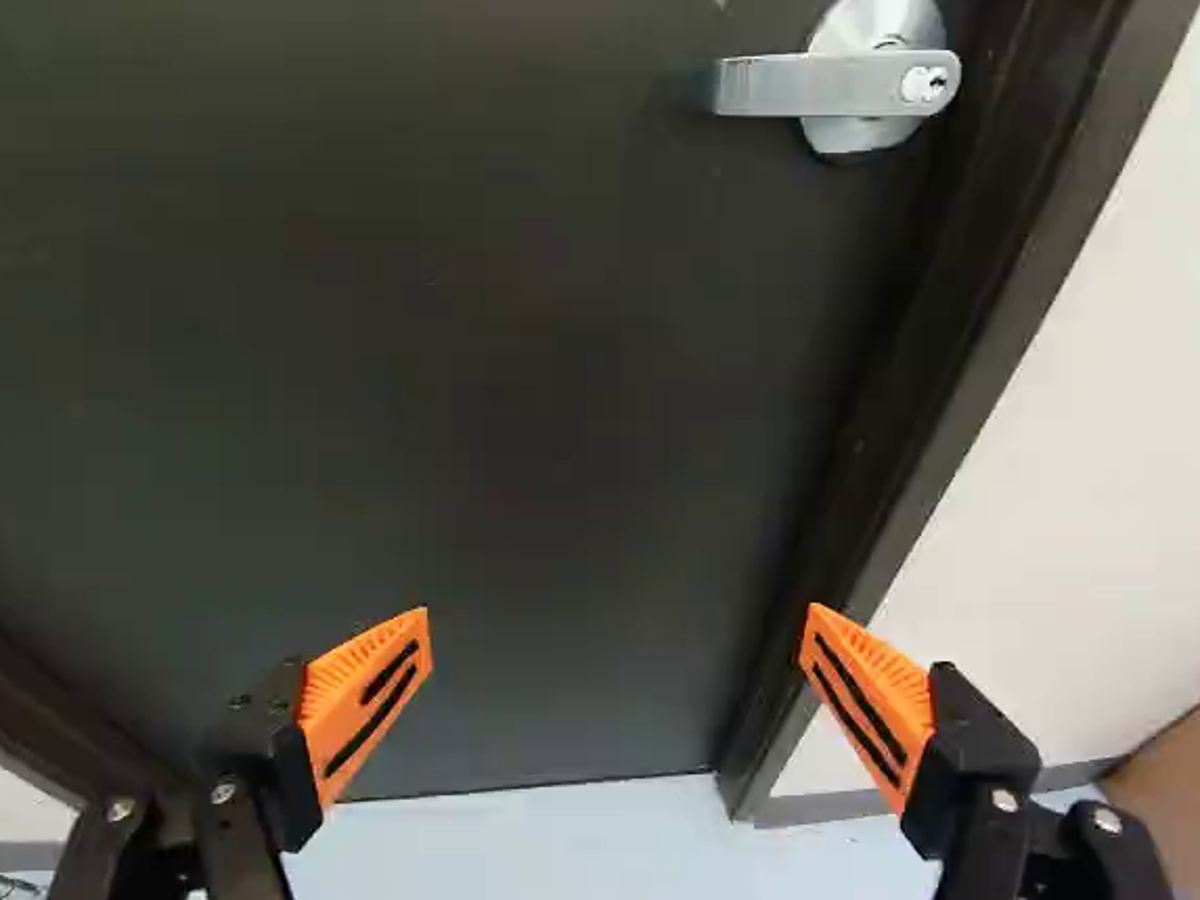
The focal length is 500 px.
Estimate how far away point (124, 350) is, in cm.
38.2
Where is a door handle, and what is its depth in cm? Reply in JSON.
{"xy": [876, 72], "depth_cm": 24.2}
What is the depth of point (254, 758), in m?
0.11
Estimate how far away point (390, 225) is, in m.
0.34
